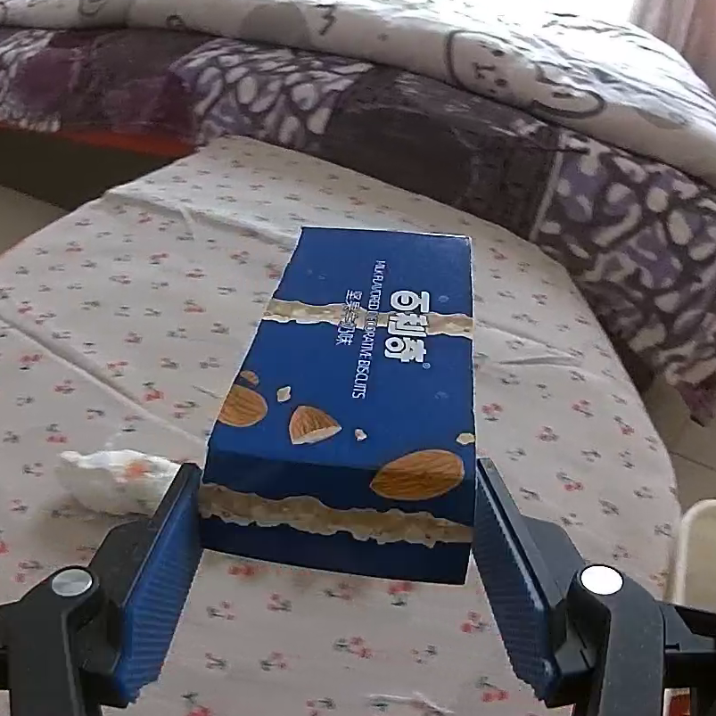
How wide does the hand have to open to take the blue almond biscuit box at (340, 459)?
approx. 5.3 centimeters

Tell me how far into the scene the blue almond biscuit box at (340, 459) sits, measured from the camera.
approx. 10.6 centimeters

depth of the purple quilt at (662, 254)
approx. 50.5 centimeters

